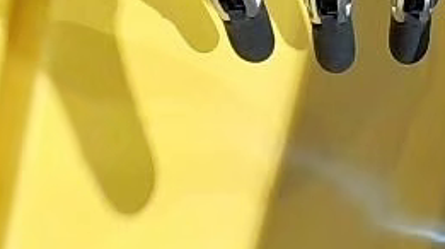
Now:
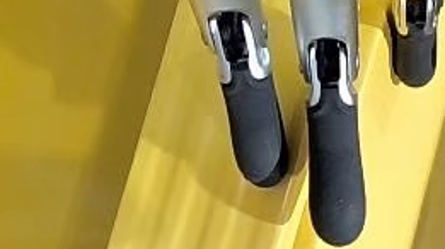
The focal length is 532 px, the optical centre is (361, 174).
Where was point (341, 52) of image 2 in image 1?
moved
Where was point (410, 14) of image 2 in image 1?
on the gripper
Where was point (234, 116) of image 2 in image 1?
moved
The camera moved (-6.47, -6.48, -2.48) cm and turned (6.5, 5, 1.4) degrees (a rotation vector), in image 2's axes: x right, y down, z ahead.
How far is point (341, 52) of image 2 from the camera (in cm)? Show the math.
Same point in image 1: it moved, so can't triangulate
Depth ≈ 12.1 cm
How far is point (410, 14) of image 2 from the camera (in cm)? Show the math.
Same point in image 1: it moves with the camera, so can't triangulate
Depth ≈ 15.0 cm
